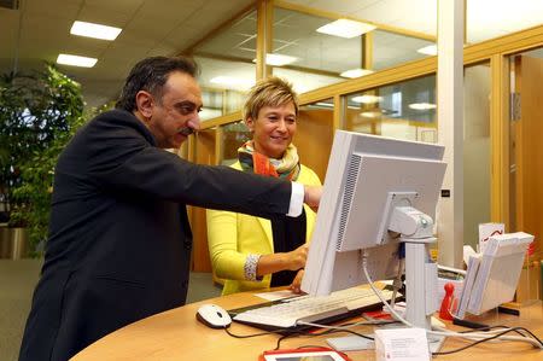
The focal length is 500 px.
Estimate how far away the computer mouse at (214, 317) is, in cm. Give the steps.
Endpoints: (198, 307), (230, 325)
Actual span ≈ 8.9 cm
Span in the image = √((230 − 198)² + (325 − 307)²) = 37 px
Depth = focal length × actual span ÷ span in the image = 500 × 8.9 ÷ 37 = 120.3 cm
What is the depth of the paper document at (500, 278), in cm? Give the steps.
Endpoints: (508, 233), (480, 314)
Actual span ≈ 22.0 cm
Span in the image = √((508 − 480)² + (314 − 233)²) = 86 px
Depth = focal length × actual span ÷ span in the image = 500 × 22.0 ÷ 86 = 127.9 cm
